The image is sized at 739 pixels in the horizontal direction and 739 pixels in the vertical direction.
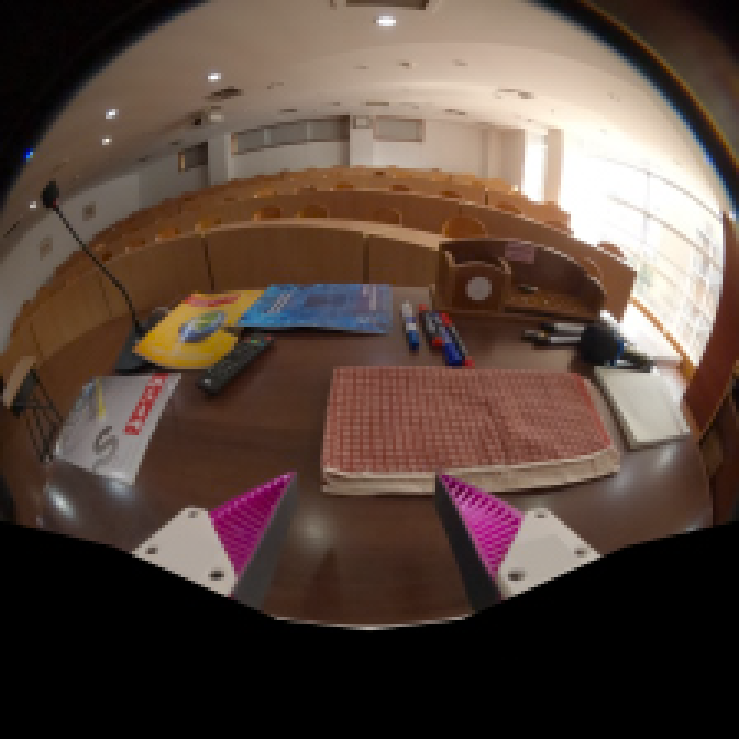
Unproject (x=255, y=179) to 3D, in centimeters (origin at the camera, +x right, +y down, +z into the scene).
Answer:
(-238.5, -394.1, 471.9)

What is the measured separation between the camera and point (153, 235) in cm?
294.1

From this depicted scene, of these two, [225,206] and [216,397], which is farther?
[225,206]

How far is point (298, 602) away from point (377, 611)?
0.067 m

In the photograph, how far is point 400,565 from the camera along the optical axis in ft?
0.684

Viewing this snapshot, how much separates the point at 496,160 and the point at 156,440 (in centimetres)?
786.3

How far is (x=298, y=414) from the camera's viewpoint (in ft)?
1.140

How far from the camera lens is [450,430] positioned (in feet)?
1.030

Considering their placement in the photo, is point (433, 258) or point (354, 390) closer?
point (354, 390)

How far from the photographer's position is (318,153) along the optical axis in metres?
5.422

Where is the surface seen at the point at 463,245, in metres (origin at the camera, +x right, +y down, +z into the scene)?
(0.197, -0.257, 0.546)

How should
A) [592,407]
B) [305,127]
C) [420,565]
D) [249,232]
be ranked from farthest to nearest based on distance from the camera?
[305,127] > [249,232] > [592,407] > [420,565]

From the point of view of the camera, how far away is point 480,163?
5.351 metres

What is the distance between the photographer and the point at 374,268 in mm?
1781

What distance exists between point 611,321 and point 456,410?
0.592 metres

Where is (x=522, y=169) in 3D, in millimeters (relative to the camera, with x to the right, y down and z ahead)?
(3325, -4310, 4432)

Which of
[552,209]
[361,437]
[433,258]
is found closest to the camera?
[361,437]

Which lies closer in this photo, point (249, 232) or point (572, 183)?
point (249, 232)

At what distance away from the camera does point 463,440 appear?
0.301 meters

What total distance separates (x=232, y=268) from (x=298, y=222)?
79.6 centimetres

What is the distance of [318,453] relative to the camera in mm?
303

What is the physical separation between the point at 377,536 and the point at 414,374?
0.215 meters

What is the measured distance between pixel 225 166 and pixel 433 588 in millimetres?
7897
